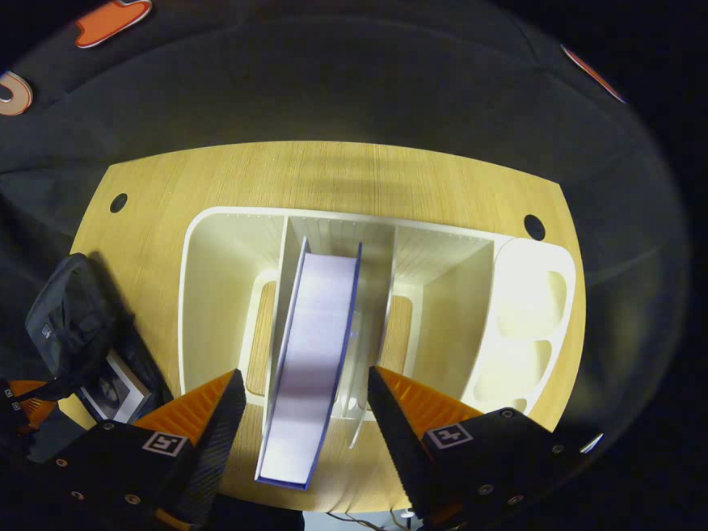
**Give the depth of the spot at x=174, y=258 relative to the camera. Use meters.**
0.355 meters

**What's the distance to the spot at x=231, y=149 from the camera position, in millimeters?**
415 millimeters

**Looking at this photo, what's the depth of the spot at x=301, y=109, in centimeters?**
31.7 centimeters

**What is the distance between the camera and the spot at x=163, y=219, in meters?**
0.377 meters

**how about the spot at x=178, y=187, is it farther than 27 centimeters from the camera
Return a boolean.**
true

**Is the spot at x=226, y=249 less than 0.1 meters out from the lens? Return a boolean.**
false

